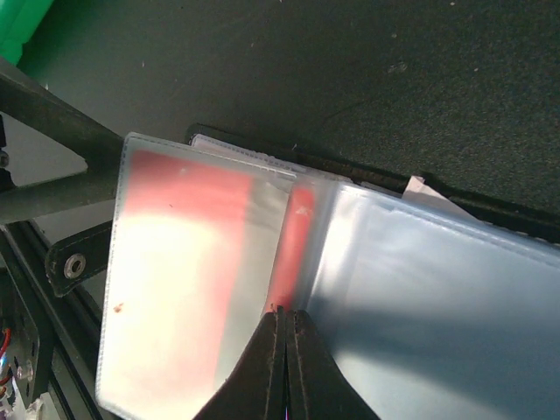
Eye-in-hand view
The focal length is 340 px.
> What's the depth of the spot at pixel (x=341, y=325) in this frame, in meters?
0.087 m from the camera.
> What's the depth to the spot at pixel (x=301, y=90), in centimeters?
Estimated at 10.3 cm.
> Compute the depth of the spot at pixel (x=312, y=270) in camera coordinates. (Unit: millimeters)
92 mm.
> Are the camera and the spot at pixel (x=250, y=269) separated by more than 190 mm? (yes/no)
No.
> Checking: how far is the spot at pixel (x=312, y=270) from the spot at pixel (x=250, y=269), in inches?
About 0.8 in, straight-line.
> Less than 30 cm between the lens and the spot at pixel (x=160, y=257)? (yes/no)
Yes.
